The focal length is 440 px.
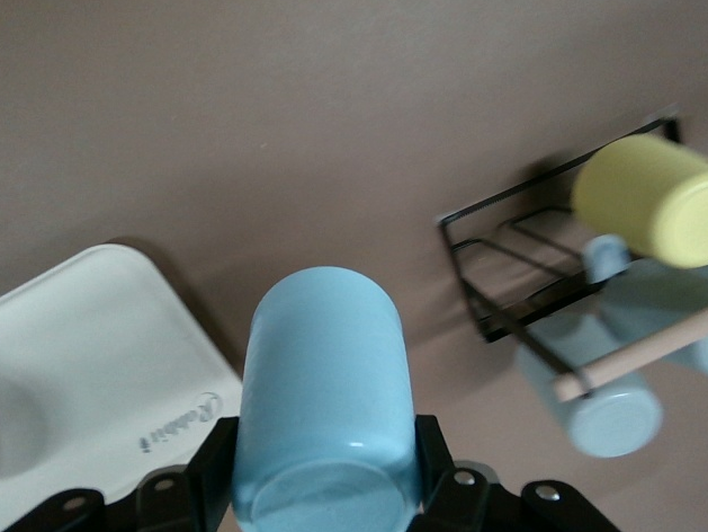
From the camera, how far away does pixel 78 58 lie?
0.30 metres

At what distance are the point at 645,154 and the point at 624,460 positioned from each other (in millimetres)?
412

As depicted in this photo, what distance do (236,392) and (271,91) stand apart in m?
0.26

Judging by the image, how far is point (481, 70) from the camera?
35.0cm

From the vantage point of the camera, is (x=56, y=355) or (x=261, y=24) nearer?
(x=261, y=24)

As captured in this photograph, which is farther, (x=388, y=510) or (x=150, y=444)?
(x=150, y=444)

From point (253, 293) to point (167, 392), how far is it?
0.395 ft

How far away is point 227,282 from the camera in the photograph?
367mm

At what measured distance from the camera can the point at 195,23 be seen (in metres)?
0.31

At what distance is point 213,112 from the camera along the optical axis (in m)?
0.33

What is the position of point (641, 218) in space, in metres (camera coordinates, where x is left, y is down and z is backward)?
(-0.172, -0.029, -0.259)

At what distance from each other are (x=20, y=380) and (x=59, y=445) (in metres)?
0.07

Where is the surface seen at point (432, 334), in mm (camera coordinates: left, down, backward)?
(-75, 65, -416)

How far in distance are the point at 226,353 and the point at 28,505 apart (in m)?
0.23

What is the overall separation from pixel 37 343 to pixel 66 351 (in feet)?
0.07

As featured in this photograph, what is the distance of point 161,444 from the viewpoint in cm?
40.0

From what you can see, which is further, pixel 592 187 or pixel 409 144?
pixel 409 144

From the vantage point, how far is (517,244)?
1.313ft

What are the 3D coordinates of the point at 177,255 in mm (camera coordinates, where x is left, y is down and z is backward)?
(143, -9, -353)

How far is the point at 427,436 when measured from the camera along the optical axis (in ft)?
0.45

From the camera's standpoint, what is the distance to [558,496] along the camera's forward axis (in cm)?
10.1

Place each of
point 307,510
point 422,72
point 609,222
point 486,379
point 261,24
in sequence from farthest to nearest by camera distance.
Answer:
point 486,379 > point 422,72 > point 261,24 > point 609,222 > point 307,510

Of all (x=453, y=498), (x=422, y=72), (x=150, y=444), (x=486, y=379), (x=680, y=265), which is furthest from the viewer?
(x=486, y=379)
